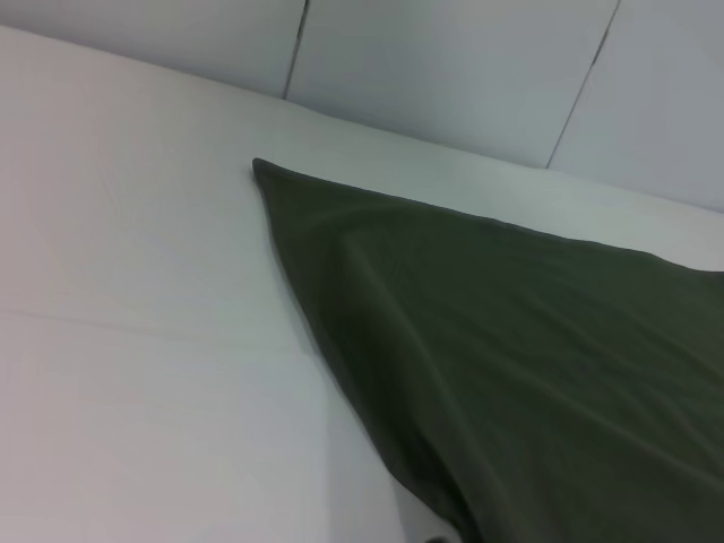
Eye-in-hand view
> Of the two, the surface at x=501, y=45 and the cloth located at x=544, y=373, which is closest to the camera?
The cloth located at x=544, y=373
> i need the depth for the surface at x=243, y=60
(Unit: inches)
34.3 inches
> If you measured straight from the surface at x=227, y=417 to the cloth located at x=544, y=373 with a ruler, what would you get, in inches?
8.5 inches
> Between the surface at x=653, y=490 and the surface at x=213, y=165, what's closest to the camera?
The surface at x=653, y=490
